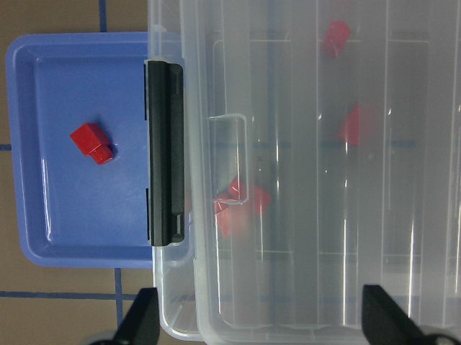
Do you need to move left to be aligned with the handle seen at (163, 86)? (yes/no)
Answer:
Yes
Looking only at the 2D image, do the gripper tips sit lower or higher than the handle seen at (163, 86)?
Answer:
Lower
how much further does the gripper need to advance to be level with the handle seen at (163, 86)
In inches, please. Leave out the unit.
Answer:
6.4
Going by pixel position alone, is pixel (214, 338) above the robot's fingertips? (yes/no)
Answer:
No
